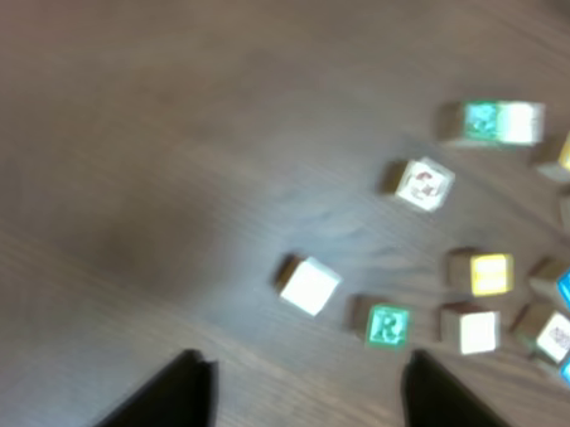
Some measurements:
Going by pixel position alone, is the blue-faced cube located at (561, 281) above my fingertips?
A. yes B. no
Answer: A
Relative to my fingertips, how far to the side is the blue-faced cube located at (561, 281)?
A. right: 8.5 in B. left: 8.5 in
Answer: A
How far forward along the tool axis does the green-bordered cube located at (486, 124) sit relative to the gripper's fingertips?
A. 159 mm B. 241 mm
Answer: B
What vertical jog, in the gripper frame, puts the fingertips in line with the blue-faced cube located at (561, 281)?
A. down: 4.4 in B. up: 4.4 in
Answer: A
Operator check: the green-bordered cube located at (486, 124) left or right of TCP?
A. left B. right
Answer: B
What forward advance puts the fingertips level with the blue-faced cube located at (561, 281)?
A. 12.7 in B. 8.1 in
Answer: B
